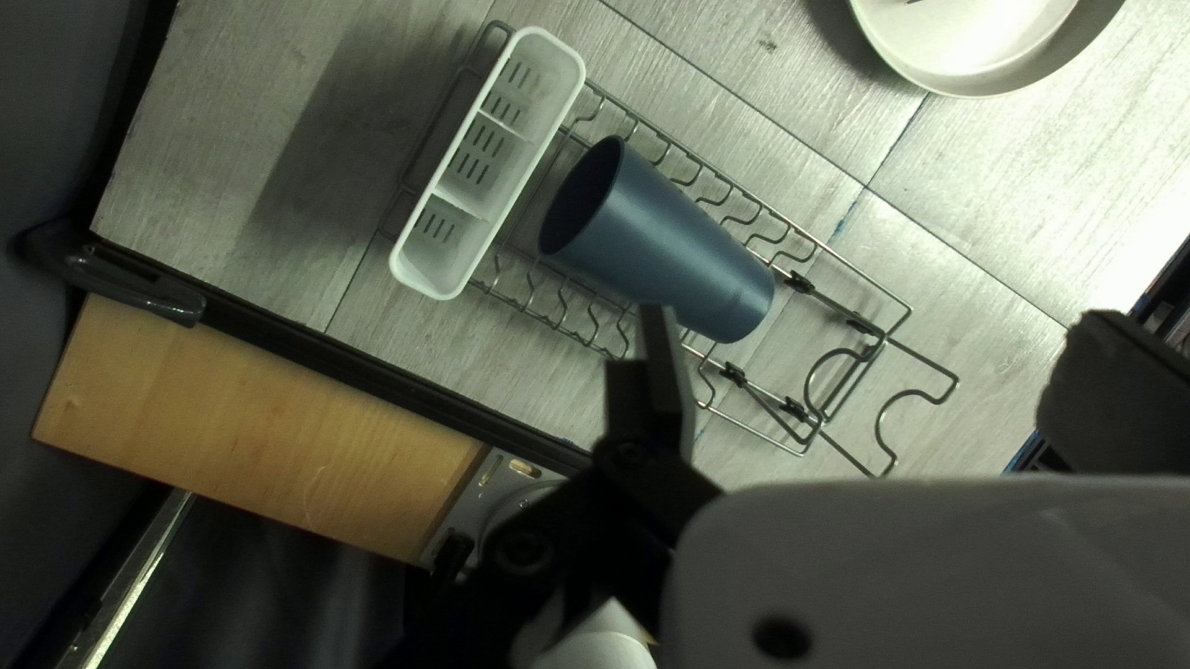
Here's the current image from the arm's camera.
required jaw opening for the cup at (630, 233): 7.2 centimetres.
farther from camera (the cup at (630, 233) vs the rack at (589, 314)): The rack.
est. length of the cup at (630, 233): 15.8 centimetres.
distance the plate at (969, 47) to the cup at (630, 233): 31.5 centimetres.
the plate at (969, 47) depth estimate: 49.5 centimetres.
